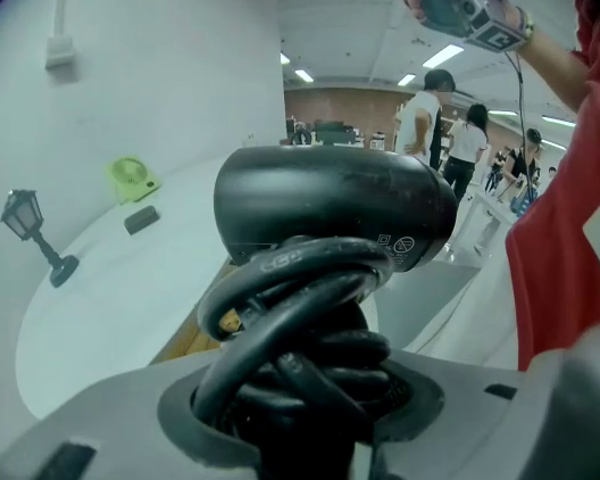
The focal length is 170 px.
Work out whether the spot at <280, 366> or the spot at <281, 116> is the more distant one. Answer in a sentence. Comparing the spot at <281, 116> and the spot at <280, 366>, the more distant object is the spot at <281, 116>.
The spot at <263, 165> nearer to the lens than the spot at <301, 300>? no
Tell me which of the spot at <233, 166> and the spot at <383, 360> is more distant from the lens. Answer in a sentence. Of the spot at <233, 166> and the spot at <383, 360>, the one farther from the camera is the spot at <233, 166>.
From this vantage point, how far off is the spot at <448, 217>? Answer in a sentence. The range from the camera to the spot at <448, 217> is 89 mm.
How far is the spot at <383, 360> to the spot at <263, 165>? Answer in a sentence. In the real scene, the spot at <383, 360> and the spot at <263, 165> are separated by 120 mm, point to point.
